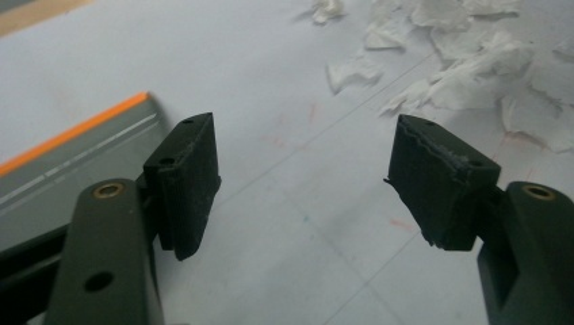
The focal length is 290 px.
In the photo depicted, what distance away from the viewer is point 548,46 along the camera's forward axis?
24.8 cm

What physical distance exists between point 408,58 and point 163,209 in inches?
9.50

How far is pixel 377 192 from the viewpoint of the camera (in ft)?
0.623

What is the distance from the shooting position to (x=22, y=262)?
6.5 cm

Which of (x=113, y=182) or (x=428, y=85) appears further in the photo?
(x=428, y=85)

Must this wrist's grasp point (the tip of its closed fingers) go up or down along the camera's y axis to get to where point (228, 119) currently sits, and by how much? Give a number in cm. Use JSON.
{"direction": "up", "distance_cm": 2.9}

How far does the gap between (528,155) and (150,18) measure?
1.150 feet

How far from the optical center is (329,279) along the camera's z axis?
16.5 cm

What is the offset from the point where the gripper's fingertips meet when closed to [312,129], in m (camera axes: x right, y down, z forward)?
(0.014, -0.020, 0.111)

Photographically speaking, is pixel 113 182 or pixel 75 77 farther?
pixel 75 77

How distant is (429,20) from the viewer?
0.272 m

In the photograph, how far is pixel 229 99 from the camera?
238 millimetres

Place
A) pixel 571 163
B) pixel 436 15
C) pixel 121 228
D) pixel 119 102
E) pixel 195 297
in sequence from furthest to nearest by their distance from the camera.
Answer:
pixel 436 15 → pixel 119 102 → pixel 571 163 → pixel 195 297 → pixel 121 228

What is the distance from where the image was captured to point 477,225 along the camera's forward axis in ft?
0.266

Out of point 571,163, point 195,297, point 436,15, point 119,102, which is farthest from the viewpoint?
point 436,15

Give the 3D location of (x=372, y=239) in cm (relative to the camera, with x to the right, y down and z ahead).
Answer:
(5.1, 4.5, 17.5)

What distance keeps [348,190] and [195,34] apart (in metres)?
0.212

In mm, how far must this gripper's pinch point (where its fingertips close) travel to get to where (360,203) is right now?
95

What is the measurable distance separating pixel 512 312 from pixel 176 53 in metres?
0.288

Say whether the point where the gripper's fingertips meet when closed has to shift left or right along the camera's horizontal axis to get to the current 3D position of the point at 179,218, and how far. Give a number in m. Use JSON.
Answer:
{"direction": "left", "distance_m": 0.035}

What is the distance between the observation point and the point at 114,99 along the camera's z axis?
0.244 meters

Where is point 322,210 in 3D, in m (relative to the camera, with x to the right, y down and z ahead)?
(0.023, 0.030, 0.186)

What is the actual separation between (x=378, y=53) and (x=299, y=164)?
130mm

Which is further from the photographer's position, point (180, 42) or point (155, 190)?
point (180, 42)

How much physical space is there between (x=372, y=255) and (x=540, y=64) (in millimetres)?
217

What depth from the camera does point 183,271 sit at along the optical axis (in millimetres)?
171

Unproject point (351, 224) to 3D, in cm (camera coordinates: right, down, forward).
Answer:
(3.9, 3.8, 18.0)
